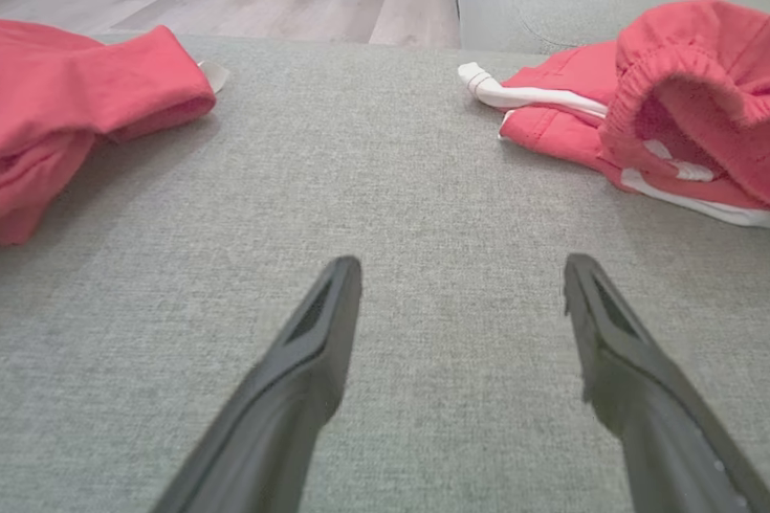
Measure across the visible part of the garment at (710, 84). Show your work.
Real span ≈ 8.3 cm
Endpoints: (678, 205), (733, 4)
Span in pixels = sqrt((733 - 678)^2 + (205 - 4)^2) = 208 px
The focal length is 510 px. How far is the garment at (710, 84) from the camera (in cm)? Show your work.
Depth = focal length * real span / span in pixels = 510 * 8.3 / 208 = 20.4 cm
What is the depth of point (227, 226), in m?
0.200
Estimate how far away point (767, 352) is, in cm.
17.3
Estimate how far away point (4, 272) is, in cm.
17.5
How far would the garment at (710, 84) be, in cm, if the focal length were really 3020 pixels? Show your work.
Depth = focal length * real span / span in pixels = 3020 * 8.3 / 208 = 120.5 cm
